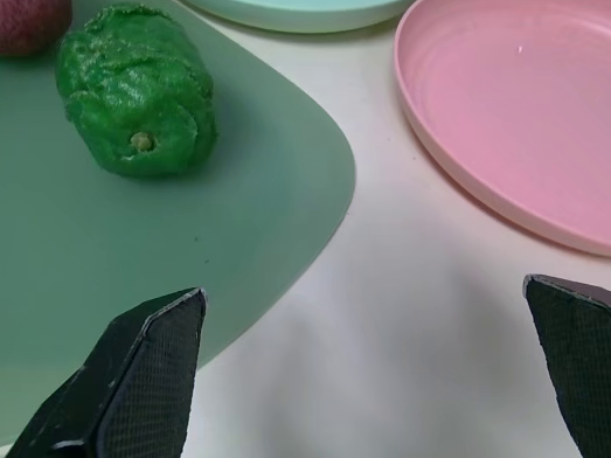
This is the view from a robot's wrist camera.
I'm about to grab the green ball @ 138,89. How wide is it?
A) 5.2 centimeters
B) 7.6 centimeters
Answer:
A
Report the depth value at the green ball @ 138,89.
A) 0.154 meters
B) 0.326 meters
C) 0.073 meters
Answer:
A
